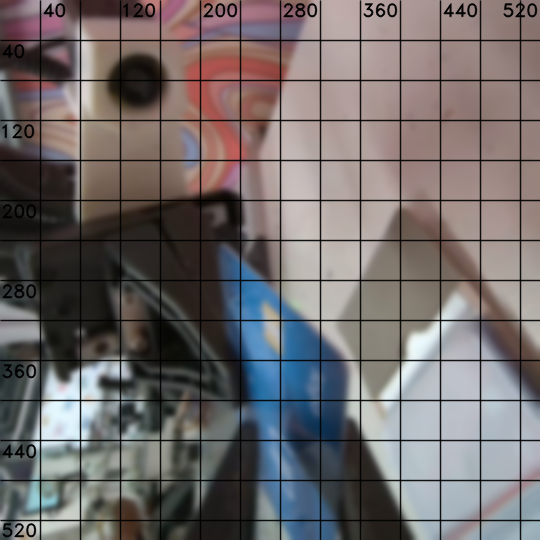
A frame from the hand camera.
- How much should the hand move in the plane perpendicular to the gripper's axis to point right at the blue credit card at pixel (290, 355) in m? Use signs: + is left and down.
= (+0.000, -0.022)
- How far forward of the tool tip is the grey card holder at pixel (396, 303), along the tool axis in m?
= 0.126
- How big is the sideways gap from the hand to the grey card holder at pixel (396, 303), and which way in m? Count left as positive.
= -0.064
